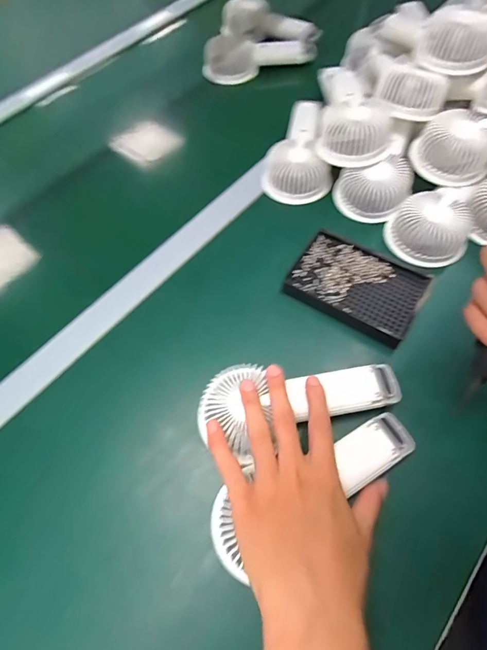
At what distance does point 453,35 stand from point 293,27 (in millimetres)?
311

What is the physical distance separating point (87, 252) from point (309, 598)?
37.06 inches

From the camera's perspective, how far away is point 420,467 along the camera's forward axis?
32.6 centimetres

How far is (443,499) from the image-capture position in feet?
1.024

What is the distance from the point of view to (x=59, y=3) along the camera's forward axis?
114.2 centimetres

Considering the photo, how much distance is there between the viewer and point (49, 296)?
980 millimetres

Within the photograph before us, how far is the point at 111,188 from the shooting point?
863 mm

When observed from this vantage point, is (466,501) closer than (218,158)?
Yes

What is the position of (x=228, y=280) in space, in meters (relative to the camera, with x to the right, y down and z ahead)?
(-0.021, -0.064, 0.515)

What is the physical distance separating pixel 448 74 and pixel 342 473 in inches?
18.42

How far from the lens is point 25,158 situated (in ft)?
2.808

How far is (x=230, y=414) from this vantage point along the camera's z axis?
0.309 metres

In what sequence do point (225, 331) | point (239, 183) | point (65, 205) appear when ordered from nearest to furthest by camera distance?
1. point (239, 183)
2. point (225, 331)
3. point (65, 205)

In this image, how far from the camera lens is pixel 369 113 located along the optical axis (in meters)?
0.422

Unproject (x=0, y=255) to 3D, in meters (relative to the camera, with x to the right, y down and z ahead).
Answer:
(-0.628, -0.179, 0.920)

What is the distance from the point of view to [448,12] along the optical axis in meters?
0.412

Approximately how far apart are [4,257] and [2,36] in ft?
2.996

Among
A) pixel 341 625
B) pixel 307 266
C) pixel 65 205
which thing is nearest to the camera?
pixel 341 625

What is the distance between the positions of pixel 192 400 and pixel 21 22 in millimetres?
1472

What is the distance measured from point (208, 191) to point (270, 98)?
0.232 meters

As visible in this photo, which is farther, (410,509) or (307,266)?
(307,266)

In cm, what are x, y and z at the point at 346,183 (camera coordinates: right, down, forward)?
(12.6, -17.4, 43.6)

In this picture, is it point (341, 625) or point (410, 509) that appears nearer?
point (341, 625)
